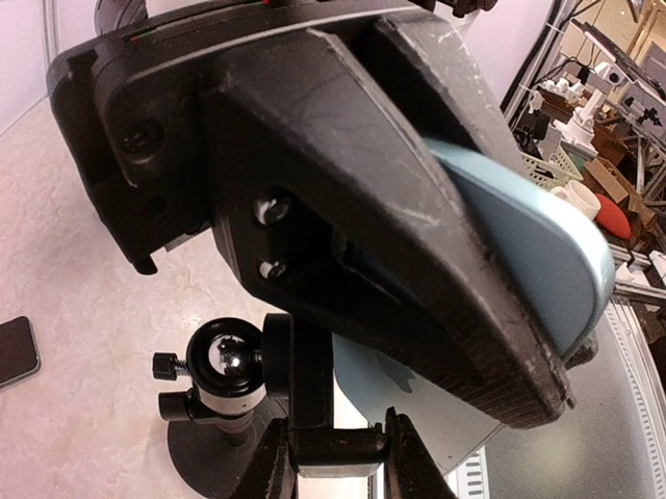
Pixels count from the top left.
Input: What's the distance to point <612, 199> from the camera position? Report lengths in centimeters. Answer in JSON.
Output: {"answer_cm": 236.7}
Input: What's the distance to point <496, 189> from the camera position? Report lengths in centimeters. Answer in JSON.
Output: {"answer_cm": 4.9}
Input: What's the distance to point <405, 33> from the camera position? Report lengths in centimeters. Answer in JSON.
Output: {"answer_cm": 5.9}
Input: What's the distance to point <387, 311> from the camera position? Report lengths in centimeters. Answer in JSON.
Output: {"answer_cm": 7.5}
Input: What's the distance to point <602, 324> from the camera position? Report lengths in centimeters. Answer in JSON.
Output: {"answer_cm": 52.5}
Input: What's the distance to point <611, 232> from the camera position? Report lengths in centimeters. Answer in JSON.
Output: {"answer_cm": 153.9}
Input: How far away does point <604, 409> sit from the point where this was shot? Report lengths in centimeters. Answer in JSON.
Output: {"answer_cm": 40.5}
